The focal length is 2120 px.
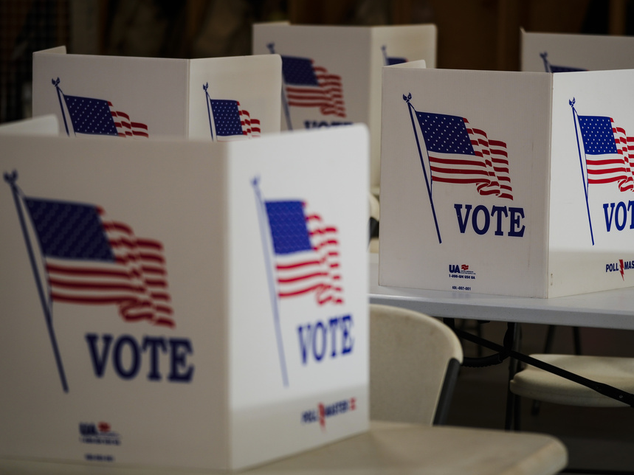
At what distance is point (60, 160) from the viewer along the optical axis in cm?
223

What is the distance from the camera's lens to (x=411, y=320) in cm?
299

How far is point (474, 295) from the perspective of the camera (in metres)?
4.09

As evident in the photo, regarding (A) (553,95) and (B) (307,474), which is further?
(A) (553,95)

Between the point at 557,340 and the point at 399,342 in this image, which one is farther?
the point at 557,340

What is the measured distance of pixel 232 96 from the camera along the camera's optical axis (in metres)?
4.92

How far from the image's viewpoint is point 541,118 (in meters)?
3.88

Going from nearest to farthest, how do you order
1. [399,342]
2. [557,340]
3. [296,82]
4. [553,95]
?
[399,342] → [553,95] → [296,82] → [557,340]

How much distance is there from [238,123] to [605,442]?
187 centimetres

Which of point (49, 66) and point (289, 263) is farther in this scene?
point (49, 66)

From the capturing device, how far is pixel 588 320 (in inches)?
150

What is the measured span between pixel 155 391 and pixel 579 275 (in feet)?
6.46

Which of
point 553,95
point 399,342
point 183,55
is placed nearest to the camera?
point 399,342

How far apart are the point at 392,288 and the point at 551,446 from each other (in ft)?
5.99

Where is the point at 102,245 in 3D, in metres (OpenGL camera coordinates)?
(-0.22, -0.01, -2.22)

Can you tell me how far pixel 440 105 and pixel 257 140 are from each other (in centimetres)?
188

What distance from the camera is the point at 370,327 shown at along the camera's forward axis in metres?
3.06

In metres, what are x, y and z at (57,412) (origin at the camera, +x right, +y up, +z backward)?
(-0.28, -0.19, -2.33)

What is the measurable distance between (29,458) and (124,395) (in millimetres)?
165

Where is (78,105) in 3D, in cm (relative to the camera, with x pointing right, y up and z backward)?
(-54, 30, -484)

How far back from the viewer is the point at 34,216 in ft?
7.41

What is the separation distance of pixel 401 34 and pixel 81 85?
2877 millimetres

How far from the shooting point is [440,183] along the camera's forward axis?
408 centimetres
